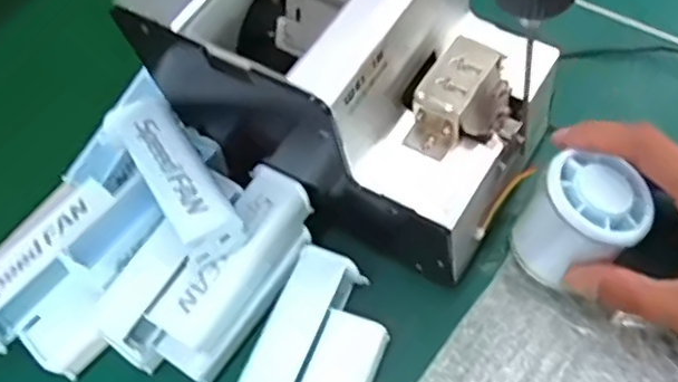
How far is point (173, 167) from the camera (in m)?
0.343
